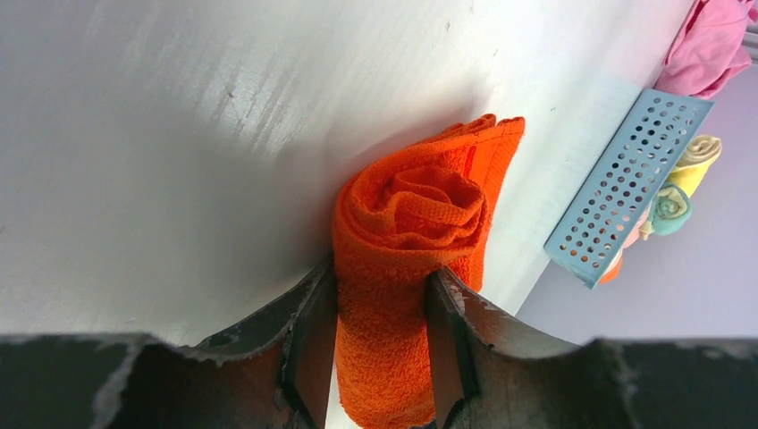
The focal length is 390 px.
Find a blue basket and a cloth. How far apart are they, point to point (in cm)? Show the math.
Blue basket: at (659, 127), depth ≈ 51.4 cm
Cloth: at (672, 206), depth ≈ 53.3 cm
Offset across the image ≈ 11.0 cm
Depth offset = 53.3 - 51.4 = 1.9 cm
Straight-line distance = √(offset across the image² + depth offset²) = √(11.0² + 1.9²) = 11.2 cm
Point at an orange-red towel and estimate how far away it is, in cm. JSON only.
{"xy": [416, 201], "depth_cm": 12.7}
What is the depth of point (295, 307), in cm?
9.2
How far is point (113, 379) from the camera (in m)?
0.03
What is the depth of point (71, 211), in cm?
7.1
